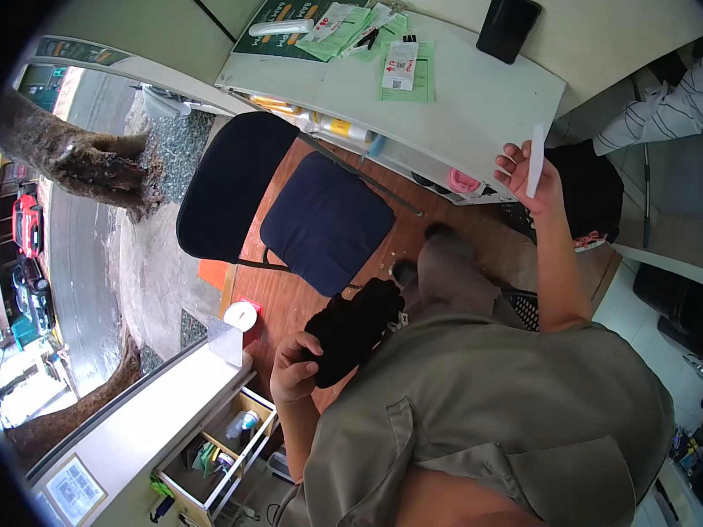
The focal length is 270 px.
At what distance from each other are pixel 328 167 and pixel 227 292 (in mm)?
1037

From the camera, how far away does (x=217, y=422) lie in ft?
4.029

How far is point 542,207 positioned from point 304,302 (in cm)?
120.7

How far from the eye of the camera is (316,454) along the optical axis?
23.3 cm

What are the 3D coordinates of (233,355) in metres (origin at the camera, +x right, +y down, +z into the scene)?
(-0.638, 0.471, 1.275)

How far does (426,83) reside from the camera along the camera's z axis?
1.333 feet

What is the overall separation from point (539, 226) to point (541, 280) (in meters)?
0.082

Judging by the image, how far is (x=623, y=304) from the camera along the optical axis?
37.90 inches

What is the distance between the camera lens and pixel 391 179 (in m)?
1.146

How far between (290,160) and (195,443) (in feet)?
4.860

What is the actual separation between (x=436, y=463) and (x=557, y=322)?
0.271 m

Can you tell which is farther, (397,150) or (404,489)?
(397,150)

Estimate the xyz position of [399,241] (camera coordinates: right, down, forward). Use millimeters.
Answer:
(211, -99, 1180)

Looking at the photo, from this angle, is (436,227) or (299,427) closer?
(299,427)

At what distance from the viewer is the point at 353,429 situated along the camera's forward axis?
23.5 cm

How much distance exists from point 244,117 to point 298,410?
579 mm

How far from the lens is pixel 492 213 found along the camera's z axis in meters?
1.085

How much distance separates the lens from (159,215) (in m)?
1.892

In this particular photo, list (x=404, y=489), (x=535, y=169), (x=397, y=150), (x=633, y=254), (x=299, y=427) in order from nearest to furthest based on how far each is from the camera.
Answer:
(x=404, y=489)
(x=535, y=169)
(x=299, y=427)
(x=397, y=150)
(x=633, y=254)

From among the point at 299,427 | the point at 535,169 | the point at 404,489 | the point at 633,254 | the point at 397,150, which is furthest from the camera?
the point at 633,254

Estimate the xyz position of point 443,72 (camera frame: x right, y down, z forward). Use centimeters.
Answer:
(16.0, -36.5, 39.7)

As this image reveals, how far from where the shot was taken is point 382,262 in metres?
1.210

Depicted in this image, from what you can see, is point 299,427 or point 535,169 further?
point 299,427
